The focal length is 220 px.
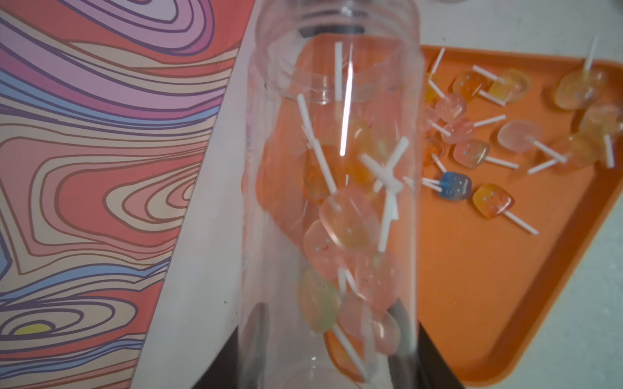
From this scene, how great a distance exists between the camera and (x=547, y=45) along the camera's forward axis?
6.59 inches

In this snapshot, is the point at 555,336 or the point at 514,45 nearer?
the point at 555,336

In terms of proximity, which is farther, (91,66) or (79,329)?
(79,329)

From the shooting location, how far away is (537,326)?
0.443 ft

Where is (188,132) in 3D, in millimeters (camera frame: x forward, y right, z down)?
(408, -233, -103)

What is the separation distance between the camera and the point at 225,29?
0.426 metres

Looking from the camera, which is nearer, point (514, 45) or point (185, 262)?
point (514, 45)

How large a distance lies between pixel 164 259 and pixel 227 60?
1.263ft

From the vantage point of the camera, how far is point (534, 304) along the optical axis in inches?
5.52

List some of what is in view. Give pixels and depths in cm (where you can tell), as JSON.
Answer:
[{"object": "clear jar", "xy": [333, 111]}, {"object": "orange tray", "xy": [488, 303], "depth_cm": 15.2}]

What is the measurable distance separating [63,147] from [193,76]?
211 millimetres

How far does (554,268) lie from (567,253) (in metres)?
0.011

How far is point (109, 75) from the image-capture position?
31.5cm

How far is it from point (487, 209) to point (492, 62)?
0.377 feet

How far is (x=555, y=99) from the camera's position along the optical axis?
0.513 ft

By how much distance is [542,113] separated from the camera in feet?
0.519

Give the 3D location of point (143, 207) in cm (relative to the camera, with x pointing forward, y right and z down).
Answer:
(37.3, -29.0, 2.6)

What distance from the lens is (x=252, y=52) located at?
38.4 centimetres
